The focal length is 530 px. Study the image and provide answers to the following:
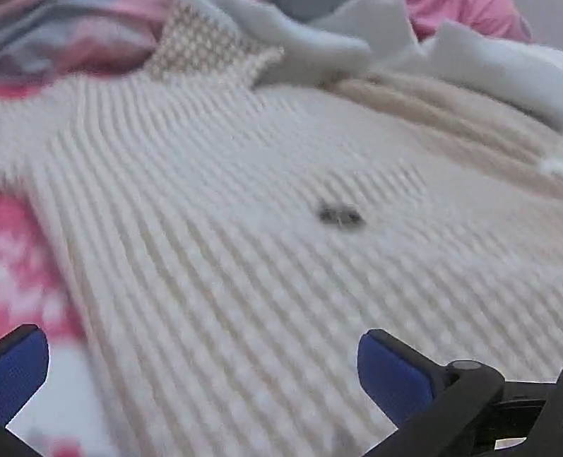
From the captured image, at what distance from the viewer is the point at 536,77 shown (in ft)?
1.63

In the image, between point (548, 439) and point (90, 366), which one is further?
point (90, 366)

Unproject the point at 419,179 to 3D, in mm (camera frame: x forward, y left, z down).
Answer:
(375, -101, -34)

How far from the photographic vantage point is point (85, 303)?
0.20 metres

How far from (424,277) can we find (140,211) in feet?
0.48

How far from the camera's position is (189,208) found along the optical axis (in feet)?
0.91

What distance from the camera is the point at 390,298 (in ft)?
0.78

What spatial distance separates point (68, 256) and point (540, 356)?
222mm

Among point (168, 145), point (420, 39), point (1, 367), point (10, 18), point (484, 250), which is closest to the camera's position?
point (1, 367)

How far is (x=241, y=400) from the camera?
177 millimetres

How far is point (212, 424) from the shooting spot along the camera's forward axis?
0.543 ft

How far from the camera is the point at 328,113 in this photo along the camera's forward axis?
507 mm

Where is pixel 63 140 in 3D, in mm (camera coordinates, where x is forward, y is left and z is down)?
(349, 153, -62)

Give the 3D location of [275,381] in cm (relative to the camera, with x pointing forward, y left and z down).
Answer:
(18.8, 0.1, 5.6)

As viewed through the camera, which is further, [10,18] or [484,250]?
[10,18]

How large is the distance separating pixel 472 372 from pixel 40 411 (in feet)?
0.47

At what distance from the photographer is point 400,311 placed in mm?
230

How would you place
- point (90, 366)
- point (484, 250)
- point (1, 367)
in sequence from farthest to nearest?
point (484, 250) > point (90, 366) > point (1, 367)

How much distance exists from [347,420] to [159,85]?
0.40 meters

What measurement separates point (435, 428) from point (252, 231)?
7.68 inches

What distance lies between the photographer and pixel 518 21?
87.2 centimetres

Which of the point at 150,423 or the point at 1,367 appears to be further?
the point at 150,423

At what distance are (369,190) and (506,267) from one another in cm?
10.6
